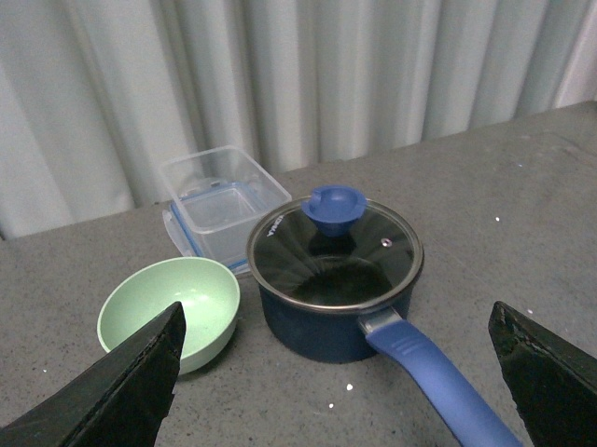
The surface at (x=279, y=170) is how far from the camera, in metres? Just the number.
0.721
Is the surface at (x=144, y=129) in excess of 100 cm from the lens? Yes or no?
No
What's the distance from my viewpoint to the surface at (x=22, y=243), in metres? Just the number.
0.544
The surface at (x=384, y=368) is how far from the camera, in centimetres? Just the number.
35.5
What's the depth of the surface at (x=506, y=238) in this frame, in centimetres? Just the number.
51.2
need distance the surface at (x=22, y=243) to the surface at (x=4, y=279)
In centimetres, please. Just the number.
8.0
